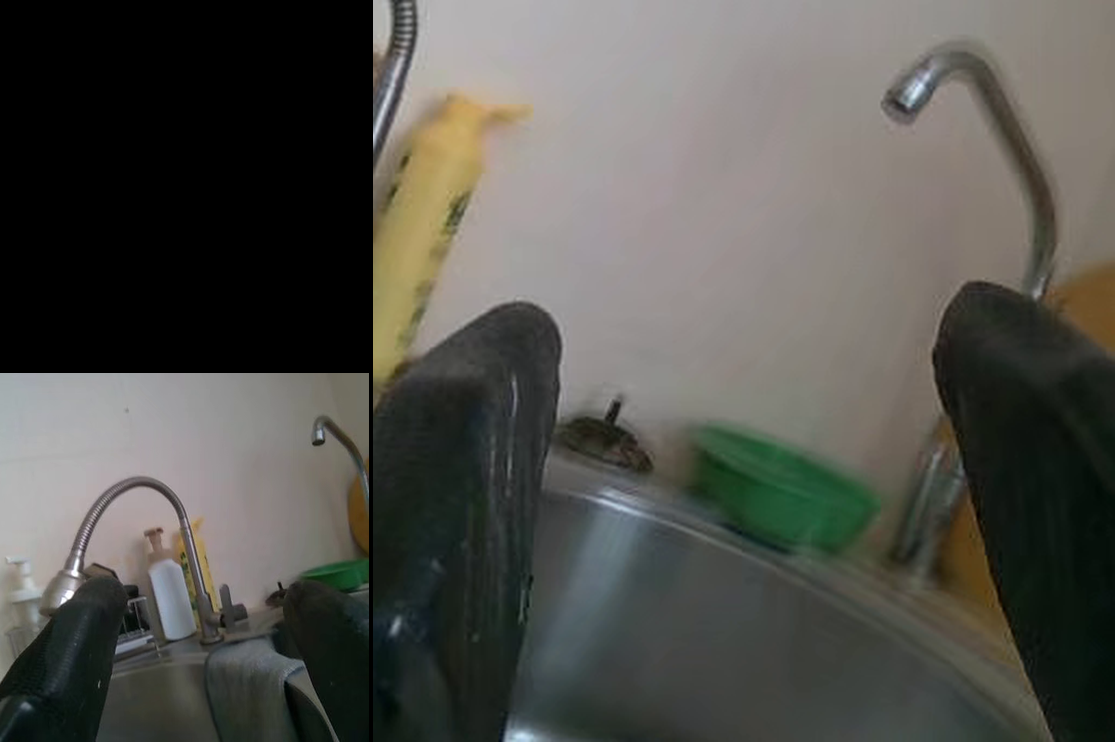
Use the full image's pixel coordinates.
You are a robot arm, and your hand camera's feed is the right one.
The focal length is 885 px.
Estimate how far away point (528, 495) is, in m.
0.08
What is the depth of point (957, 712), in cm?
46.0
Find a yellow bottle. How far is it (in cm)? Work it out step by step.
Pixel: (411, 224)
Endpoints: (378, 214), (449, 250)
Span in the image = √((449 - 378)² + (250 - 214)²) = 80 px
Actual span ≈ 4.9 cm
Distance from the camera = focal length × actual span / span in the image = 885 × 4.9 / 80 = 54.2 cm
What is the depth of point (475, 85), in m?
0.60
